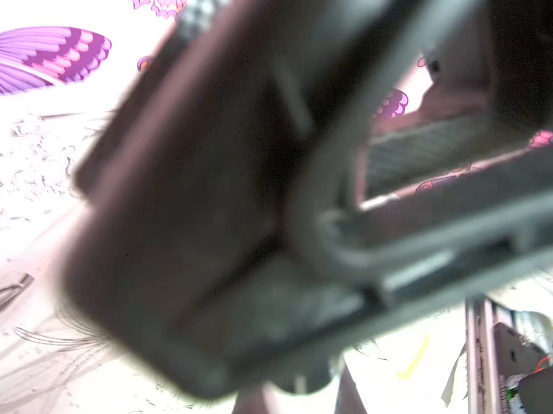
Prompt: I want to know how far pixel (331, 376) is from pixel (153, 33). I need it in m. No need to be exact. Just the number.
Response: 0.68

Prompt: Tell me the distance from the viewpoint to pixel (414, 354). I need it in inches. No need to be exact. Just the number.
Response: 12

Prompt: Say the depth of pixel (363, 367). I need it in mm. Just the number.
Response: 298

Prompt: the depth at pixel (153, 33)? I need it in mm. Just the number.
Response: 568

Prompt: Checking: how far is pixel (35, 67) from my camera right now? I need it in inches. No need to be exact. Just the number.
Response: 17

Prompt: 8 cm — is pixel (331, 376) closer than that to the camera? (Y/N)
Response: Y

